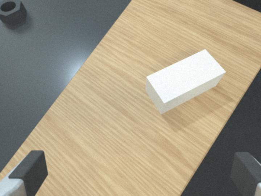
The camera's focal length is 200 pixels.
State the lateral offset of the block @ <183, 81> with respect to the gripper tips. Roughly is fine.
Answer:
For the block @ <183, 81>: 5 cm to the right.
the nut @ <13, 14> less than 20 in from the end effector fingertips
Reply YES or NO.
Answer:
YES
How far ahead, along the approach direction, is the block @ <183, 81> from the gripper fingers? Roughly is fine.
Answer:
14 cm along the approach axis.
